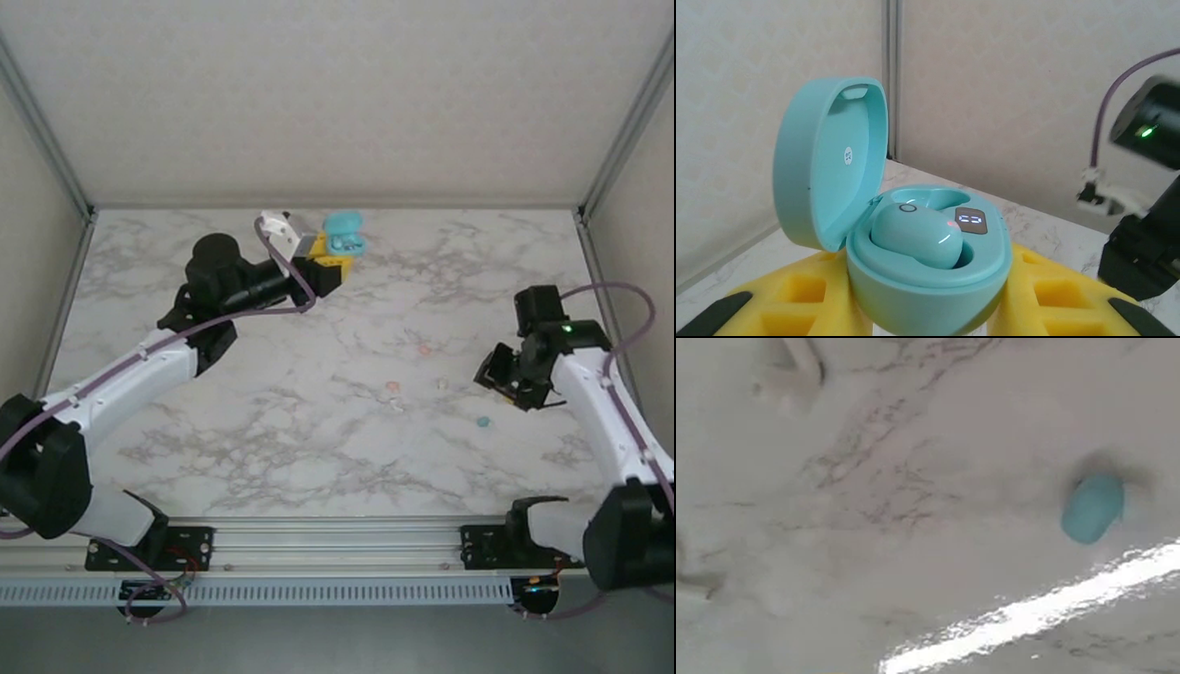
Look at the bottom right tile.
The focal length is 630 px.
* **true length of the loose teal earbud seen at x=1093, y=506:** 23 mm.
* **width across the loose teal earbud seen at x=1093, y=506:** 15 mm.
